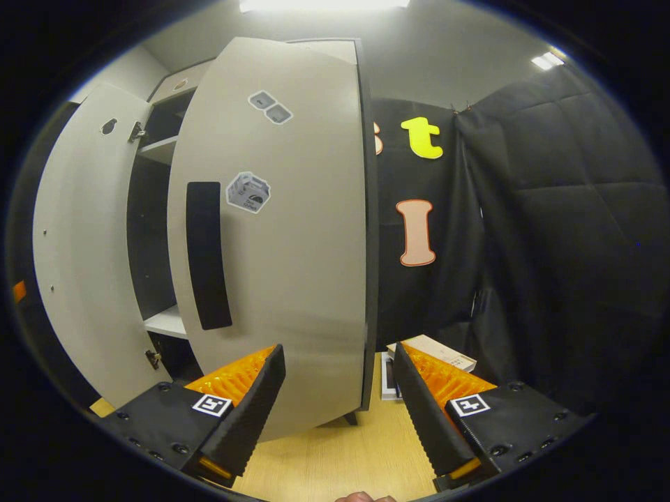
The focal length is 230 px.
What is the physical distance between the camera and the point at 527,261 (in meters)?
0.568

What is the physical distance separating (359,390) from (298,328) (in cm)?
21.1

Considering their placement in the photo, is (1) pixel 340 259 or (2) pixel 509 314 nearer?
(1) pixel 340 259

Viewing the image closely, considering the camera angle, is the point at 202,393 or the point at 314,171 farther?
the point at 314,171

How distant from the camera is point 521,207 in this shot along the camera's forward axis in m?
0.562

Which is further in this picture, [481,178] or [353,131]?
[481,178]

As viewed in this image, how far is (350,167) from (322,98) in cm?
13.4

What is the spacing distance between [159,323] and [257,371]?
17.61 inches

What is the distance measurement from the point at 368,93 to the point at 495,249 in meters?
0.840

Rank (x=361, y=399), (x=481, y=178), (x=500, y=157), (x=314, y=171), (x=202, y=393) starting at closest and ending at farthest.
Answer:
1. (x=202, y=393)
2. (x=314, y=171)
3. (x=361, y=399)
4. (x=500, y=157)
5. (x=481, y=178)

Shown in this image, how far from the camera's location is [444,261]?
0.891 m

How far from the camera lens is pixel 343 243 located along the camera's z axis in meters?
0.292

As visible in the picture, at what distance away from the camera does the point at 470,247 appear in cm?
85.7

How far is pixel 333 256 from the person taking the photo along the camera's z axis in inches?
11.31

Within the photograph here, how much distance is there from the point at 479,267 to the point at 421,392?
3.216 feet

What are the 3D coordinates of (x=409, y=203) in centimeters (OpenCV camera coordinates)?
(30.0, -22.1, 84.7)

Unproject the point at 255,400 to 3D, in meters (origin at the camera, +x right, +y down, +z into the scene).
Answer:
(-0.038, 0.079, 0.077)

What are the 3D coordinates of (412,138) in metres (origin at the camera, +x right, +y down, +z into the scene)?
(0.345, -0.578, 0.836)

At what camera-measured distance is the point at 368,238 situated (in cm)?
30.9

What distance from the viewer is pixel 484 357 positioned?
0.732 meters

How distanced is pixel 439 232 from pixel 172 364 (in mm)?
1091

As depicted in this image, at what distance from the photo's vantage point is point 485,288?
837 mm

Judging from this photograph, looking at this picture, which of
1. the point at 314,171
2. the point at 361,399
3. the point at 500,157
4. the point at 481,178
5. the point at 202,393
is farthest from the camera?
the point at 481,178
